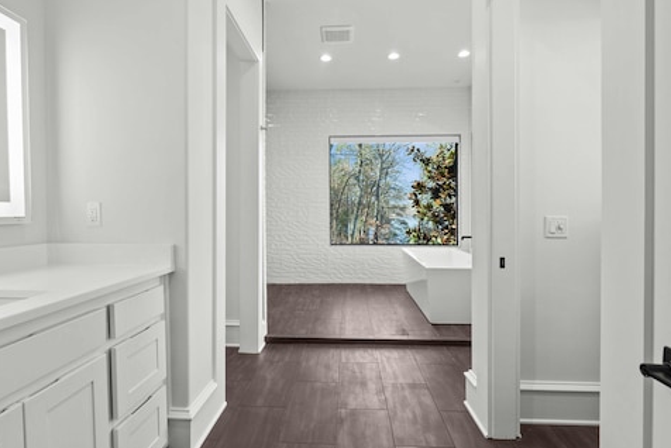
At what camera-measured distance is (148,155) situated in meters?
1.91

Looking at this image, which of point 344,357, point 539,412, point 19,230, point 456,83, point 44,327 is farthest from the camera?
point 456,83

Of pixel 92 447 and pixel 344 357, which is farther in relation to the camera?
pixel 344 357

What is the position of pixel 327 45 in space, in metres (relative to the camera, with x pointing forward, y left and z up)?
(4.59, 0.09, 1.99)

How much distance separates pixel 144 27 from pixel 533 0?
2034mm

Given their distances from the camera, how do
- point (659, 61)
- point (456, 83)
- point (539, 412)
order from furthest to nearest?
point (456, 83), point (539, 412), point (659, 61)

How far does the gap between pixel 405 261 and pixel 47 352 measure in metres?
4.86

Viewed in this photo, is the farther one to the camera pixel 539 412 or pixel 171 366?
pixel 539 412

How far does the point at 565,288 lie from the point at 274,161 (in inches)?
190

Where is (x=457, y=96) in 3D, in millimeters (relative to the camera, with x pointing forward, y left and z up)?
(6295, -1854, 1943)

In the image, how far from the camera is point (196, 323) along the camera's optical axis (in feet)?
6.63

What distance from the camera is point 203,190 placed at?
2.11 m

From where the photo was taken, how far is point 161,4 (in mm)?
1899

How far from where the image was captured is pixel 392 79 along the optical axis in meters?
5.89

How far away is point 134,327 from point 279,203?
4.80 meters

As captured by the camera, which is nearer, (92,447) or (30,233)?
(92,447)

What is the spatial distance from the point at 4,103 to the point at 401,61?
4.39m

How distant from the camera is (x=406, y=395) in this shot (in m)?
2.59

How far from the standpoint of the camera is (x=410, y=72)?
18.4ft

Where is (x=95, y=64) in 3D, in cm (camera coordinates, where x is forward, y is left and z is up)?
(194, 114, 76)

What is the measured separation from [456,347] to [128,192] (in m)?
2.87

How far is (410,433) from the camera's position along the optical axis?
2.14 m

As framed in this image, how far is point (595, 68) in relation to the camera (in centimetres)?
225
